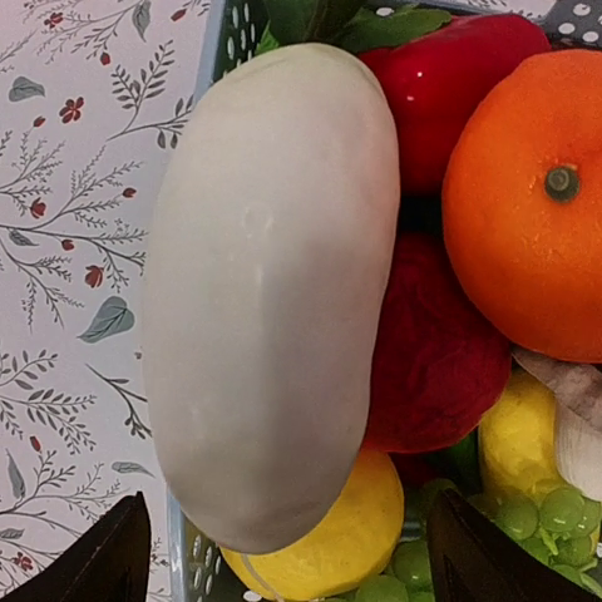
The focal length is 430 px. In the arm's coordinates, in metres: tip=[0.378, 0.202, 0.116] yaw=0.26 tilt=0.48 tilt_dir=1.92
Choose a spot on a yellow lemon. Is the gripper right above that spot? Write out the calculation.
Yellow lemon: pixel (331, 539)
Where the gripper would land: (288, 517)
Offset right in the image ≈ 0.012 m
Offset up in the image ≈ -0.025 m
Image right, in the arm's axes = (cos(yaw), sin(yaw)) = (cos(0.26), sin(0.26)) = (0.966, 0.257)
Image up, in the arm's axes = (-sin(yaw), cos(yaw)) = (-0.257, 0.966)
Move = offset right · image right + offset up · image up = 0.012 · (0.966, 0.257) + (-0.025) · (-0.257, 0.966) = (0.018, -0.021) m
New position = tip + move = (0.378, 0.202) + (0.018, -0.021) = (0.396, 0.181) m
Distance to move = √(0.018² + (-0.021)²) = 0.028 m
Lined up (within 0.02 m)? 0.028 ≥ 0.02, so no
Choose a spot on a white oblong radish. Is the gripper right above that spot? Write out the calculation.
White oblong radish: pixel (269, 290)
Where the gripper would land: (288, 517)
Offset right in the image ≈ -0.001 m
Offset up in the image ≈ 0.053 m
Image right, in the arm's axes = (cos(yaw), sin(yaw)) = (cos(0.26), sin(0.26)) = (0.966, 0.257)
Image up, in the arm's axes = (-sin(yaw), cos(yaw)) = (-0.257, 0.966)
Move = offset right · image right + offset up · image up = -0.001 · (0.966, 0.257) + 0.053 · (-0.257, 0.966) = (-0.015, 0.051) m
New position = tip + move = (0.378, 0.202) + (-0.015, 0.051) = (0.363, 0.253) m
Distance to move = √((-0.015)² + 0.051²) = 0.053 m
Lined up (within 0.02 m)? 0.053 ≥ 0.02, so no
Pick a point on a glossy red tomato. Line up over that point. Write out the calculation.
Glossy red tomato: pixel (450, 75)
Where the gripper would land: (288, 517)
Offset right in the image ≈ 0.048 m
Offset up in the image ≈ 0.113 m
Image right, in the arm's axes = (cos(yaw), sin(yaw)) = (cos(0.26), sin(0.26)) = (0.966, 0.257)
Image up, in the arm's axes = (-sin(yaw), cos(yaw)) = (-0.257, 0.966)
Move = offset right · image right + offset up · image up = 0.048 · (0.966, 0.257) + 0.113 · (-0.257, 0.966) = (0.017, 0.121) m
New position = tip + move = (0.378, 0.202) + (0.017, 0.121) = (0.395, 0.323) m
Distance to move = √(0.017² + 0.121²) = 0.122 m
Lined up to begin with (within 0.02 m)? 0.122 ≥ 0.02, so no
